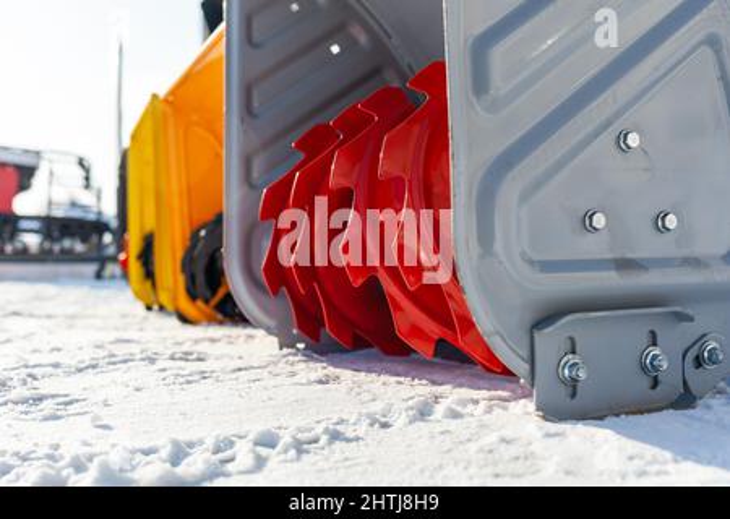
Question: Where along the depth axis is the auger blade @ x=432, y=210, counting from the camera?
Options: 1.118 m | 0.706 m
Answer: 1.118 m

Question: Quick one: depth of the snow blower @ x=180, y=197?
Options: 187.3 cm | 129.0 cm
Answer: 187.3 cm

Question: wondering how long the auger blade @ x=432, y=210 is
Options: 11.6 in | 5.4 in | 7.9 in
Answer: 11.6 in

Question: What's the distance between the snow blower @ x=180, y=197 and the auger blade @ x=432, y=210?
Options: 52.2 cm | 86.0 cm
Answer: 86.0 cm

